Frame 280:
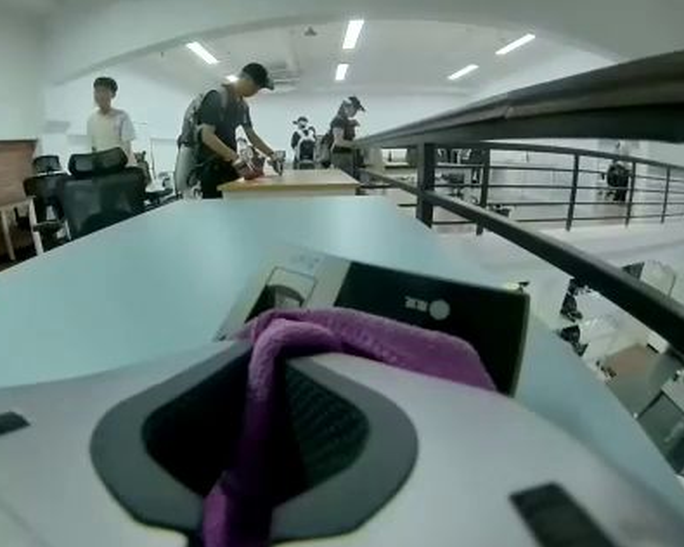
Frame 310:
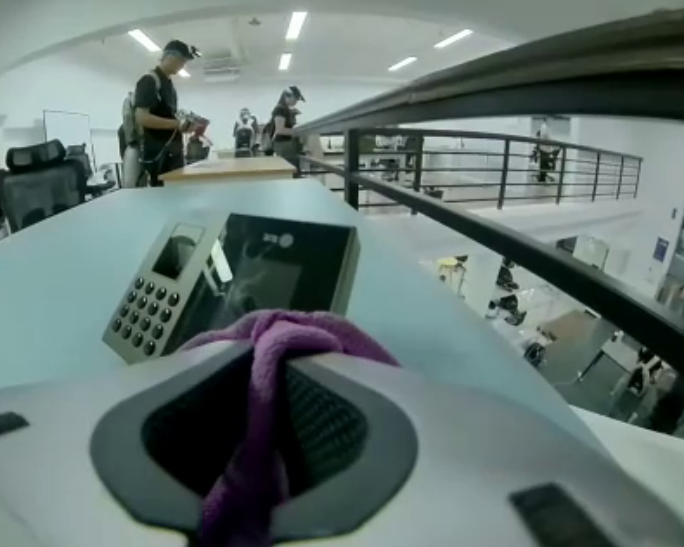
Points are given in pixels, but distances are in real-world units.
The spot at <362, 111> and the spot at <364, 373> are 28.4 inches apart.
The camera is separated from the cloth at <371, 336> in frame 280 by 4.6 inches.
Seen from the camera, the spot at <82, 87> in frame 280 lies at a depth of 68.8 inches.
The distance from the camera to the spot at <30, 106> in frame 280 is 44.4 inches.
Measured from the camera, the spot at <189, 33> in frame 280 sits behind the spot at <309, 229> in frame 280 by 33.0 inches.
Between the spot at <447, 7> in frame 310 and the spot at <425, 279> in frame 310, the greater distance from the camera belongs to the spot at <447, 7> in frame 310.
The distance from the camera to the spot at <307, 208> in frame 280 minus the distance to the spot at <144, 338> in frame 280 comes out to 21.2 inches.
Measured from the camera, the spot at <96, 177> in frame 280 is 37.1 inches away.
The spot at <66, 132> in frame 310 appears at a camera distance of 81.8 inches.
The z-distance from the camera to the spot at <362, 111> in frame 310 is 25.2 inches.
